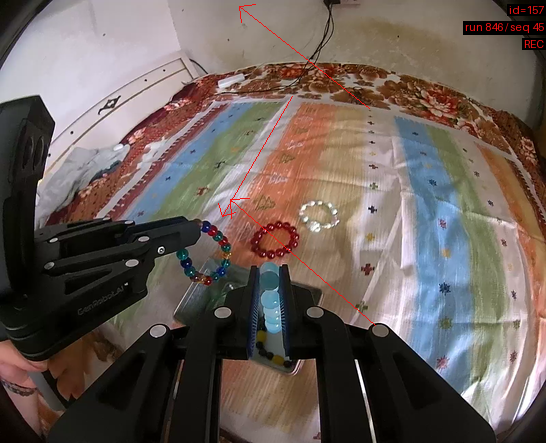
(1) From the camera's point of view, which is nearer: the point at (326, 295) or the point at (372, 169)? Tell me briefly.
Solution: The nearer one is the point at (326, 295).
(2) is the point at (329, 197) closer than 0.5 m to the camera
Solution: yes
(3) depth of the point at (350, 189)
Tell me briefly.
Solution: I'd estimate 0.362 m.
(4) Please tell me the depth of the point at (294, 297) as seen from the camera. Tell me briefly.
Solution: I'd estimate 0.088 m.
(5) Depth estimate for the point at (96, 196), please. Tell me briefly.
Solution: That's 0.480 m.
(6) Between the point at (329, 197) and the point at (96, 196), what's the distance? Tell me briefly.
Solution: 0.660 m or so.
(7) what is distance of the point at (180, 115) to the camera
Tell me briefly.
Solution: Maybe 0.756 m.
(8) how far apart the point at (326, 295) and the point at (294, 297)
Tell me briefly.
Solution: About 0.189 m apart.
